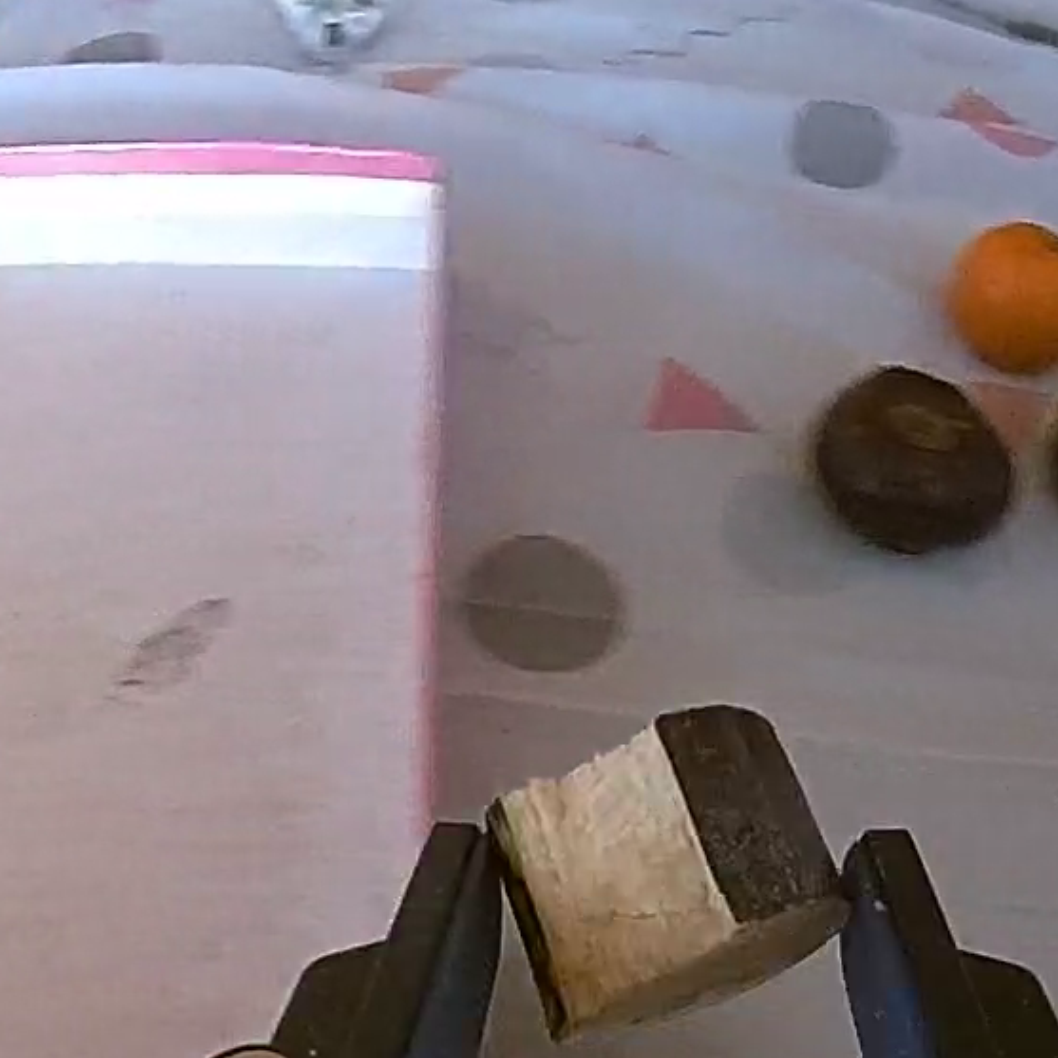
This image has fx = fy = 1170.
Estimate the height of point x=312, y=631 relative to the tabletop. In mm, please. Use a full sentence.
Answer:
Relative to the tabletop, the height of point x=312, y=631 is 0 millimetres.
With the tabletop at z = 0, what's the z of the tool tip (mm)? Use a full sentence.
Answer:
To bring its tips level with the tabletop, the hand must descend 50 millimetres.
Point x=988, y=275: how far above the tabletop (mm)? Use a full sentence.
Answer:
Measured up from the tabletop, point x=988, y=275 is at 19 millimetres.
